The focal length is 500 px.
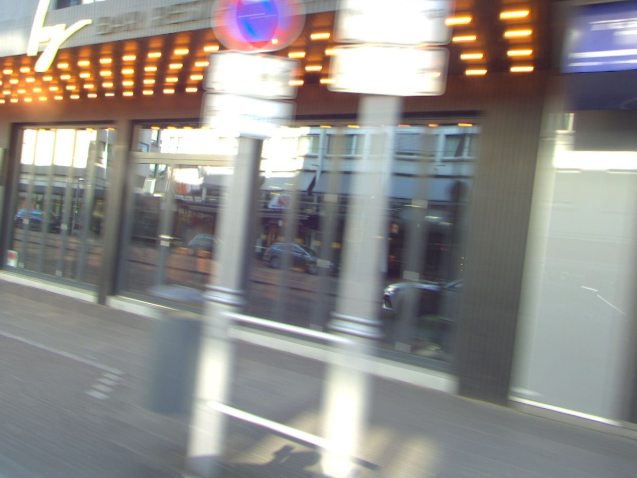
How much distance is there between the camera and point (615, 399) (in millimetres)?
5104

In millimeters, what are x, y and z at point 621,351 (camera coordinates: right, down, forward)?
(2818, 1040, 5152)

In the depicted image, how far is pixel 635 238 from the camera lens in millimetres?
5156

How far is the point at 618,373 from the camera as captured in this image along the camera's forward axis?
5.12 m

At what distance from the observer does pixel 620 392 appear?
16.7 ft

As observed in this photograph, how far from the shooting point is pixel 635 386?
505cm

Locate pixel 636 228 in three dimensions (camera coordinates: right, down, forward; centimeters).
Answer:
(295, -9, 517)

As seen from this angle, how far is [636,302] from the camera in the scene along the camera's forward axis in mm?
5116

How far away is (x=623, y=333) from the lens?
5.15 metres

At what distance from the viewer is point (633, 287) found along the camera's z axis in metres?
5.12

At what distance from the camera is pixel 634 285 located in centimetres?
512

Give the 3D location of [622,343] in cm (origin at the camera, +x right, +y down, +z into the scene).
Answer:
(281, 96, 513)
